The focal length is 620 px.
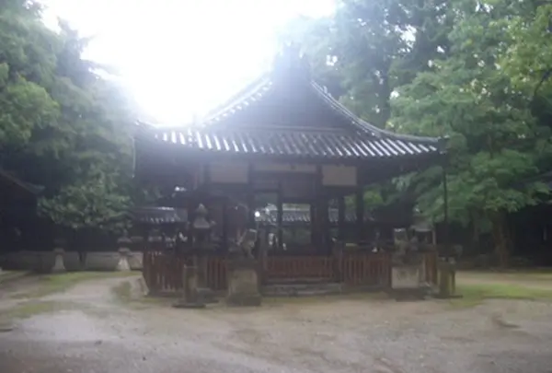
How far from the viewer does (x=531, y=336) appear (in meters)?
9.70

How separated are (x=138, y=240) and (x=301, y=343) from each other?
22792 millimetres

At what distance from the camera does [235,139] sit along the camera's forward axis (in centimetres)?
1639

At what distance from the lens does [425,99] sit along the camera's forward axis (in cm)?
2567

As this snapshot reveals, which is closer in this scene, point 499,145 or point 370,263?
point 370,263

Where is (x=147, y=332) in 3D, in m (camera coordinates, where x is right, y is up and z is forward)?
(-2.13, -2.43, 10.32)

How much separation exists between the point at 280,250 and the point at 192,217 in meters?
3.89

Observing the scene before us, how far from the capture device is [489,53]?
25.5m

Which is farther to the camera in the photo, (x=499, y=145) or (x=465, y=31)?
(x=499, y=145)

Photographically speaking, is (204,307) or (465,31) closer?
(204,307)

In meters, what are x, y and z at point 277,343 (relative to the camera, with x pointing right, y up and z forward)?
(0.02, -2.32, 9.16)

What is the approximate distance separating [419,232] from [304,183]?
3650 millimetres

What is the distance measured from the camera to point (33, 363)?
779 cm

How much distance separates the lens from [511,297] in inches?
621

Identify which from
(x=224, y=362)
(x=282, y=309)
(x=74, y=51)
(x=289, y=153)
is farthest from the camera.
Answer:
(x=74, y=51)

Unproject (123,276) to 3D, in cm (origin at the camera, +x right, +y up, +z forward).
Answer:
(-639, -379, 2606)

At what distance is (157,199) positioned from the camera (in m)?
35.7

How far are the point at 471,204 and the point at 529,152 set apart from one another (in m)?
4.12

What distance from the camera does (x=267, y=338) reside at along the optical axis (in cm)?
966

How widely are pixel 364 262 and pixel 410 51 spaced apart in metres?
18.0

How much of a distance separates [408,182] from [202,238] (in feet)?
50.2

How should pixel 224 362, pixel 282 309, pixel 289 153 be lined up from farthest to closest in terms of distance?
pixel 289 153 > pixel 282 309 > pixel 224 362

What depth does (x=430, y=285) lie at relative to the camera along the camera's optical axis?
16.1 meters
